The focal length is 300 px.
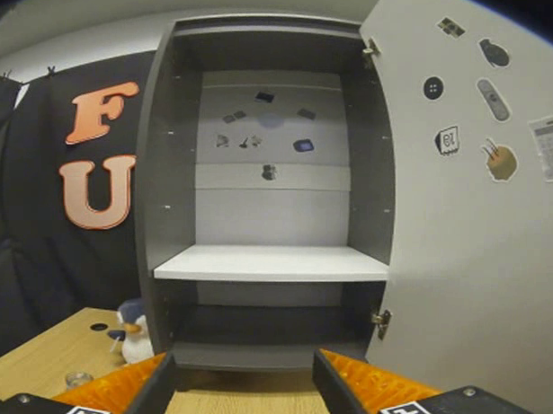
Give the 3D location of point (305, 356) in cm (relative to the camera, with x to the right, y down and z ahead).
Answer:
(6.8, 34.3, 51.0)

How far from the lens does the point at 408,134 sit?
0.392m

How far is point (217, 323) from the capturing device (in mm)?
638

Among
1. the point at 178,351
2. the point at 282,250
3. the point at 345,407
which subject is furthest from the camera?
the point at 282,250

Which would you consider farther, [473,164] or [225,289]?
[225,289]

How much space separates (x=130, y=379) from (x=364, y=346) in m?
0.584

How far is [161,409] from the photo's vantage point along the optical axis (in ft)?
0.288

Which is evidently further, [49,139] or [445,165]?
[49,139]

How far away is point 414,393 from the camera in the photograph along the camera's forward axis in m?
0.079

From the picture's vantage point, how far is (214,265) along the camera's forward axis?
49.7cm

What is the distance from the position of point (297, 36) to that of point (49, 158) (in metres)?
1.051

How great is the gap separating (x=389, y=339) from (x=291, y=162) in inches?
21.66

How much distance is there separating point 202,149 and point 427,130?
0.573 m

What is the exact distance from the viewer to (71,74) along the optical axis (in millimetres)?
909

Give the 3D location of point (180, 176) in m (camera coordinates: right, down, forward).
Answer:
(-0.207, -0.080, 0.599)

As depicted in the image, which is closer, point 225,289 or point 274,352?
point 274,352

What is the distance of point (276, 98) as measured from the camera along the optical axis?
2.576 ft

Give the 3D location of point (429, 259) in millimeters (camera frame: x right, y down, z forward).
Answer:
(200, 68, 328)

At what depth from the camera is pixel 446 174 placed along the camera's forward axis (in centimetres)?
30.3

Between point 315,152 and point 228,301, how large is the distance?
1.745 ft

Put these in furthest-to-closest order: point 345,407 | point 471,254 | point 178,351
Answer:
1. point 178,351
2. point 471,254
3. point 345,407

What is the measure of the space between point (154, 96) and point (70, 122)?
810 millimetres

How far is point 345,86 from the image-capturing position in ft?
2.464
